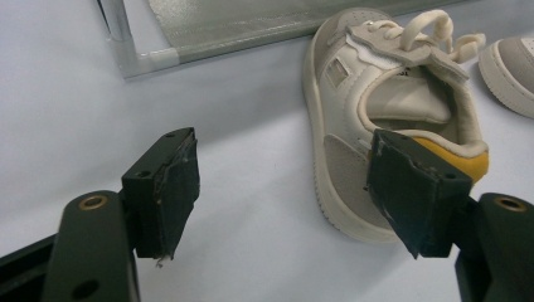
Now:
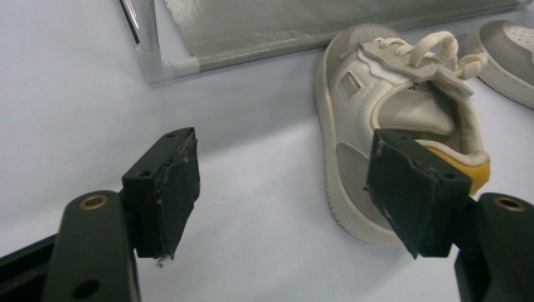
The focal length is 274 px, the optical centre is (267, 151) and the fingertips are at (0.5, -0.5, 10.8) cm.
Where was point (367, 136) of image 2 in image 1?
[355, 127]
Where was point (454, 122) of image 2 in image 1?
[449, 110]
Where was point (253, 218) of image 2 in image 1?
[242, 217]
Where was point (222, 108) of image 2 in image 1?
[204, 102]
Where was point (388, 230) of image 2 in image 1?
[382, 229]
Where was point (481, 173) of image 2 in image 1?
[479, 164]
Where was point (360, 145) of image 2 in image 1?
[347, 137]
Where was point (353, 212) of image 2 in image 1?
[342, 208]
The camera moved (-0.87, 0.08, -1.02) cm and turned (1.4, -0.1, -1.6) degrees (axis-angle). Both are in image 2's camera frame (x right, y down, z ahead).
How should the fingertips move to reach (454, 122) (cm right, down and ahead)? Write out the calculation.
Same point in image 1: (449, 110)
Lens distortion: small
Corrected for the turn = (449, 110) rotated by (-1.4, 0.1, 1.6) degrees = (450, 122)
Shift in x = 450 - 454 = -4 px, too small to triangulate
Depth: about 14.6 cm
Right of the camera = (x - centre x) * depth / focal length = (454 - 267) * 14.6 / 274 = 10.0 cm
Down from the camera = (y - centre y) * depth / focal length = (122 - 151) * 14.6 / 274 = -1.5 cm
Offset = (right, down, depth) - fingertips = (10.0, -1.5, 14.6) - (0.5, -0.5, 10.8) = (9.5, -1.0, 3.8) cm
If I closed now, would that point be between the fingertips? no
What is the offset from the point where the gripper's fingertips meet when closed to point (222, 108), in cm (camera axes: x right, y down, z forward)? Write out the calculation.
Same point in image 1: (204, 102)
Lens distortion: small
Corrected for the turn = (204, 102) rotated by (-1.4, 0.1, 1.6) degrees = (206, 107)
Shift in x = 206 - 222 = -16 px
Pixels from centre = 206 - 267 = -61 px
Depth = (focal length * move right - pixels from centre * move ahead) / shift = (274 * (-0.87) - (-61) * (-1.02)) / (-16) = (-238.38 - 62.22) / (-16) = -300.6 / (-16) = 18.8 cm
Right of the camera = (x - centre x) * depth / focal length = (222 - 267) * 18.8 / 274 = -3.1 cm
Down from the camera = (y - centre y) * depth / focal length = (108 - 151) * 18.8 / 274 = -3.0 cm
Offset = (right, down, depth) - fingertips = (-3.1, -3.0, 18.8) - (0.5, -0.5, 10.8) = (-3.6, -2.5, 8.0) cm
If I closed now, would that point be between the fingertips? no
